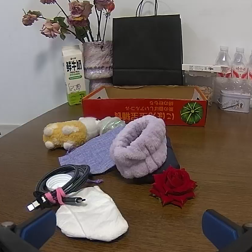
Input: Which has the lower depth value, the yellow plush toy at (x=64, y=133) or the white crumpled cloth at (x=91, y=216)?
Output: white crumpled cloth
Input: Which has the lower depth value, the purple cloth pouch at (x=93, y=154) or the fluffy lilac roll at (x=140, y=145)?
Output: fluffy lilac roll
Input: How much is the width of the fluffy lilac roll at (x=140, y=145) in m? Round it. Just the number.
Output: 0.08
